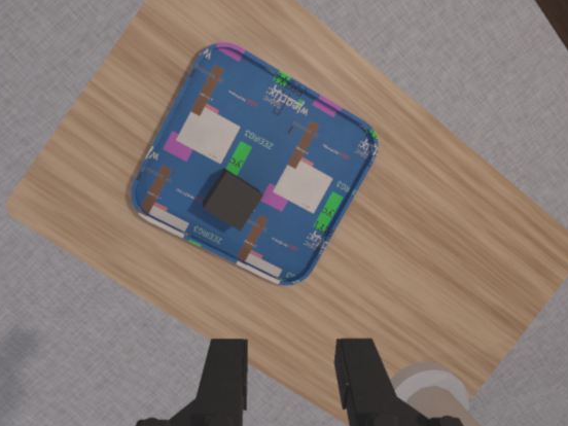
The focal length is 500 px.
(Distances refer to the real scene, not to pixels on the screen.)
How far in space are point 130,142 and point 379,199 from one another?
235 mm

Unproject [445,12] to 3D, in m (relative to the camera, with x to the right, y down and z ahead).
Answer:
(0.146, -0.182, 0.462)

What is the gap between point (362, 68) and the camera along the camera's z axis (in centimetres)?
45.8

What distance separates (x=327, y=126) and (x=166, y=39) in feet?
0.521

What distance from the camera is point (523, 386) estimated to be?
0.551 metres

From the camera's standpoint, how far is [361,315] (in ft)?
1.646

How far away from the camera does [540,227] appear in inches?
20.46

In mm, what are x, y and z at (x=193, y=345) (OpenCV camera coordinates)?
(-86, 126, 476)

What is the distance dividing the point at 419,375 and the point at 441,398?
30 millimetres

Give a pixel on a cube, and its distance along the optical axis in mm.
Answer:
(232, 200), 418 mm

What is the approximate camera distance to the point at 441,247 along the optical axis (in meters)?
0.504

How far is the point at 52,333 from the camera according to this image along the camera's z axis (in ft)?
1.478

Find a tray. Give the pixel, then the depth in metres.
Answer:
(262, 149), 0.451 metres

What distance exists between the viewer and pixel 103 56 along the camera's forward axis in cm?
41.7

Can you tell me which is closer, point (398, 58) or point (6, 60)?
point (6, 60)

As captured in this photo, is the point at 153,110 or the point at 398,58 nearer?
the point at 153,110

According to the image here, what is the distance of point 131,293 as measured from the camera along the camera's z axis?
45.7 cm
